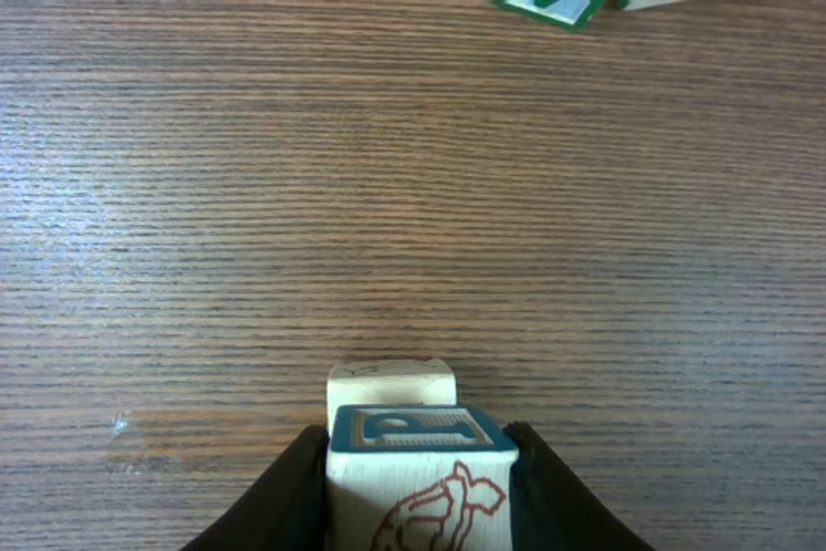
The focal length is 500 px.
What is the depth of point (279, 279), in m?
0.144
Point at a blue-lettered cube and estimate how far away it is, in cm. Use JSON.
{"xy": [422, 458], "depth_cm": 7.7}
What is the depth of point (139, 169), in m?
0.141
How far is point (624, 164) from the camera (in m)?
0.154
